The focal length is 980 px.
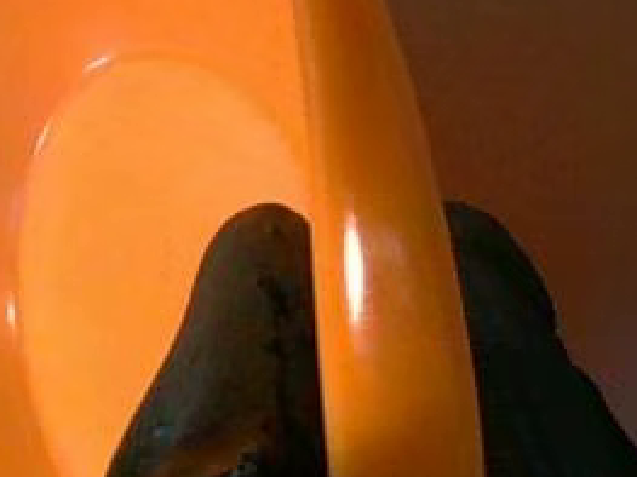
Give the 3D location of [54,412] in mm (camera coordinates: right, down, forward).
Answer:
(-51, 34, 193)

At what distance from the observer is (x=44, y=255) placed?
18.9 centimetres

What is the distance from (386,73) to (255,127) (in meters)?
0.082

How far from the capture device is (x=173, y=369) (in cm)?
7.2

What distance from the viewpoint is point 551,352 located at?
7.1cm

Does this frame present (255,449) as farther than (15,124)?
No

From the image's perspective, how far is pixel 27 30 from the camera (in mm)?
170

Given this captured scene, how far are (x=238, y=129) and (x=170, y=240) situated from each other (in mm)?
26

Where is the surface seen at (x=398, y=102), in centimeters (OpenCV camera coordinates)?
(0.5, -0.9, 6.3)

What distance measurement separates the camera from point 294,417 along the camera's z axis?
0.065 m

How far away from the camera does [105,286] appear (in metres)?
0.177

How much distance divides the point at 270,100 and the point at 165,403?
0.076 metres

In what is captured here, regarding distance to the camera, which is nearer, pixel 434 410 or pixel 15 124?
pixel 434 410

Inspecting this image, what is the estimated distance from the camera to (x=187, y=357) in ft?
0.236

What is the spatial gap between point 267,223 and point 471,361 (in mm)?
25

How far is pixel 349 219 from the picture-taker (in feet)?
0.200

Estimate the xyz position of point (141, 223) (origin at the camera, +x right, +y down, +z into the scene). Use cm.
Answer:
(-3.0, -0.3, 16.7)

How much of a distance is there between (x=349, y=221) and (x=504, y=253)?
22 mm

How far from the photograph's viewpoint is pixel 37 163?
0.187 m

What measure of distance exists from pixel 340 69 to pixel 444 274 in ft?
0.047
